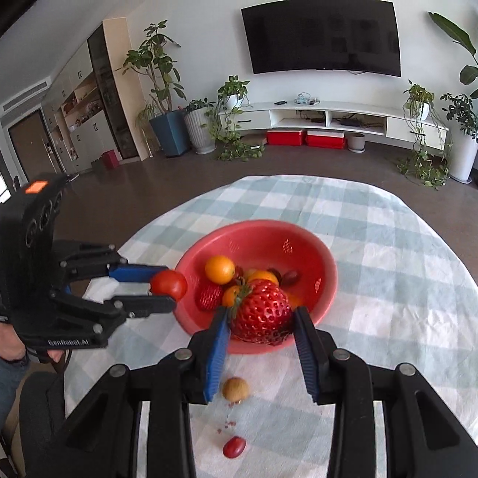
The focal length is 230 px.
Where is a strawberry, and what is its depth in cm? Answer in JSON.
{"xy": [260, 311], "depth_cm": 10.2}
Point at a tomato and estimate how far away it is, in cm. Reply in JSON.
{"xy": [167, 282], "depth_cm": 17.4}
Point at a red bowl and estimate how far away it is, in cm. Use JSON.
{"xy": [254, 244], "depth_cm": 32.7}
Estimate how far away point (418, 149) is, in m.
1.32
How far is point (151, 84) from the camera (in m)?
2.01
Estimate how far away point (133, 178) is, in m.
2.20
